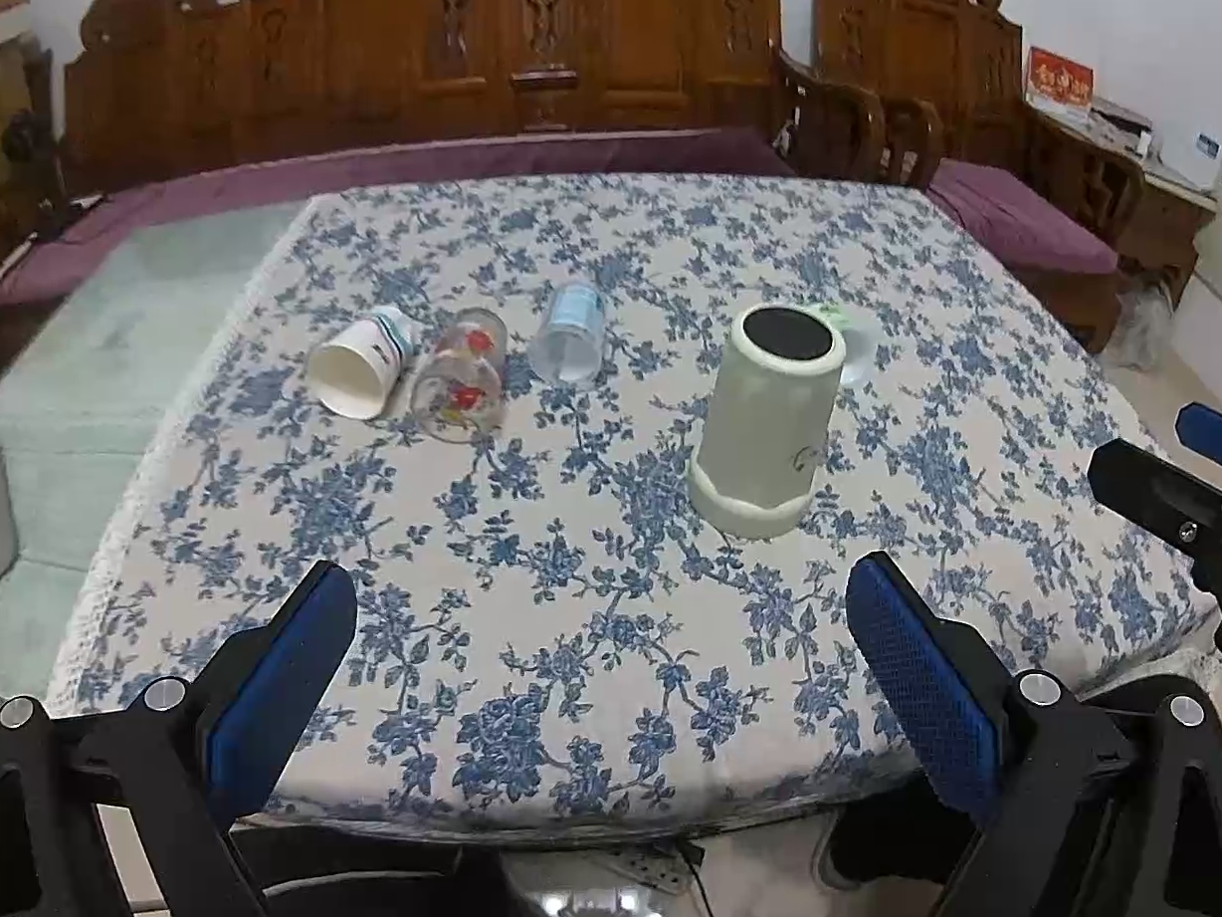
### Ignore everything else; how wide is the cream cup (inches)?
Around 3.0 inches.

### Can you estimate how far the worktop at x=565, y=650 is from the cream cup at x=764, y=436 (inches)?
Around 6.6 inches.

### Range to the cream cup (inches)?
Around 13.5 inches.

